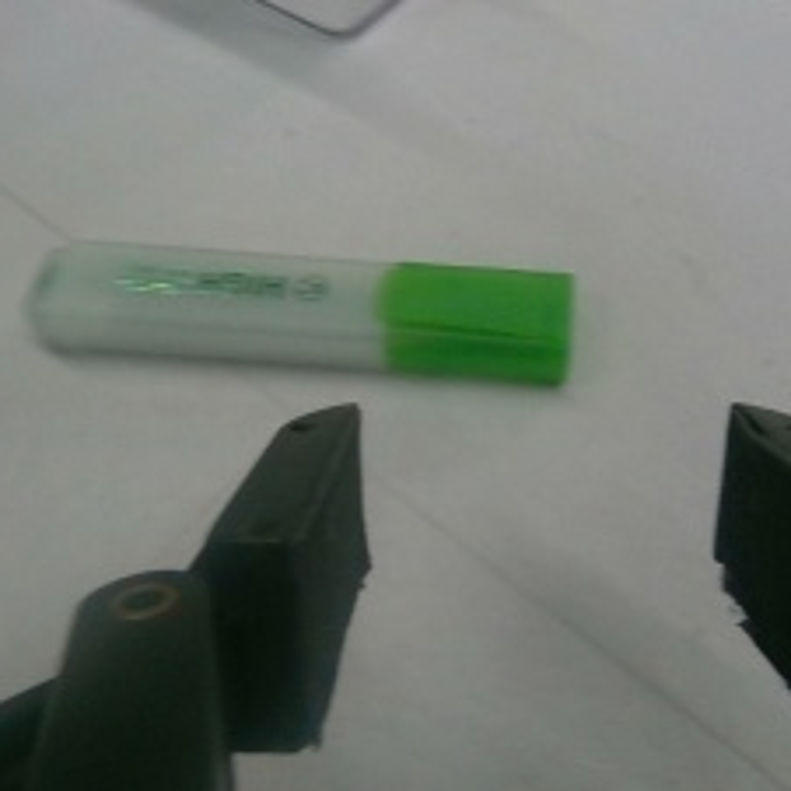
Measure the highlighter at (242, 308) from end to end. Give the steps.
Actual size ≈ 11.9 cm
Endpoints: (29, 295), (570, 330)
Size in pixels = sqrt((570 - 29)^2 + (330 - 295)^2) = 542 px
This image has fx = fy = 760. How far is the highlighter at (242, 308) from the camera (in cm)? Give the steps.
Distance from the camera = focal length * actual size / size in pixels = 760 * 11.9 / 542 = 16.7 cm
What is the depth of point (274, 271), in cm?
16.6
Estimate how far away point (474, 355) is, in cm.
16.1
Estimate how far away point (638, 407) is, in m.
0.165
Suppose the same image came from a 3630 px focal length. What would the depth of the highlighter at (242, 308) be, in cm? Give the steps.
Distance from the camera = focal length * actual size / size in pixels = 3630 * 11.9 / 542 = 79.7 cm
